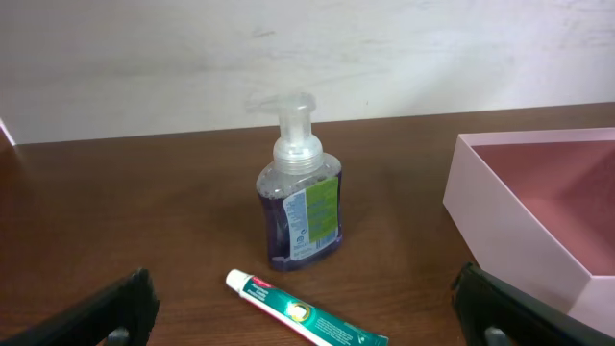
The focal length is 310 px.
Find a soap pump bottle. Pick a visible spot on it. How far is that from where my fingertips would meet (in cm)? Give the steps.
Where the fingertips would meet: at (305, 283), depth ≈ 9.5 cm
Soap pump bottle: at (300, 179), depth ≈ 25.6 cm
Ahead = object depth − fingertip depth = 25.6 − 9.5 = 16.1 cm
Right of the fingertips ≈ -0.6 cm
Down from the fingertips ≈ -2.9 cm
Total distance = √(ahead² + right² + down²) = √(16.1² + (-0.6)² + (-2.9)²) = 16.4 cm
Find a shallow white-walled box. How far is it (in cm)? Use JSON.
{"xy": [530, 193], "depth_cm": 37.2}
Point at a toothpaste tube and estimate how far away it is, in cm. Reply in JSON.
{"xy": [317, 325], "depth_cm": 24.1}
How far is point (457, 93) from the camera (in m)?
0.60
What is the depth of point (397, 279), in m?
0.29
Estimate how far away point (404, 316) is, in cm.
26.0
